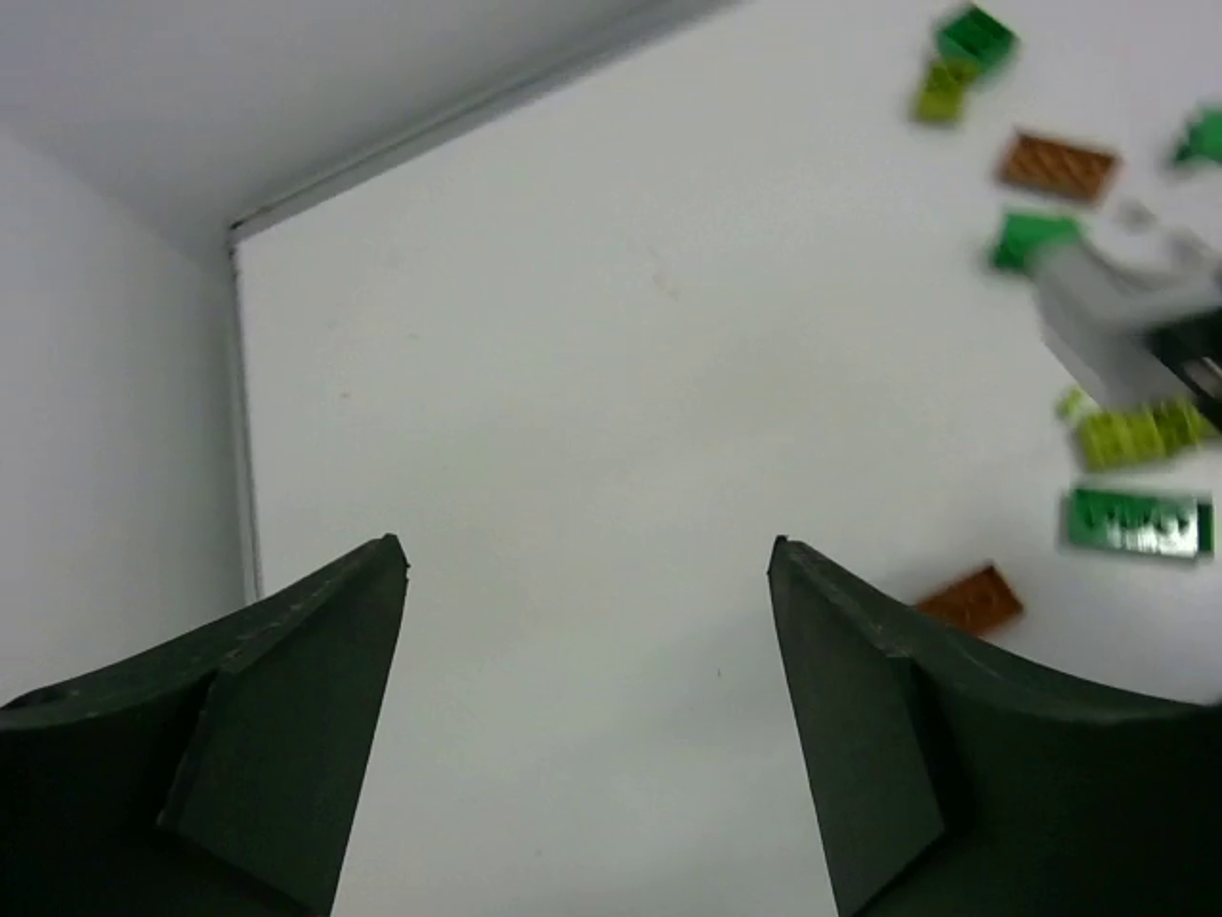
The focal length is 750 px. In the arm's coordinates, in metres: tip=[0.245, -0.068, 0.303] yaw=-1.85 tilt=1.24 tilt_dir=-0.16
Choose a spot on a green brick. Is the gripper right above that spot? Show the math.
Green brick: pixel (1104, 520)
Spot straight below the gripper: (770, 667)
Gap right in the picture ~ 0.178 m
Gap up in the picture ~ 0.068 m
Picture right, in the arm's axes = (cos(yaw), sin(yaw)) = (cos(-1.85), sin(-1.85)) = (-0.276, -0.961)
Picture up, in the arm's axes = (-sin(yaw), cos(yaw)) = (0.961, -0.276)
Move = gap right * picture right + gap up * picture up = 0.178 * (-0.276, -0.961) + 0.068 * (0.961, -0.276) = (0.016, -0.190) m
New position = tip + move = (0.245, -0.068) + (0.016, -0.190) = (0.261, -0.258) m
Distance to move = sqrt(0.016**2 + (-0.190)**2) = 0.191 m
Lined up (within 0.02 m)? 0.191 >= 0.02, so no
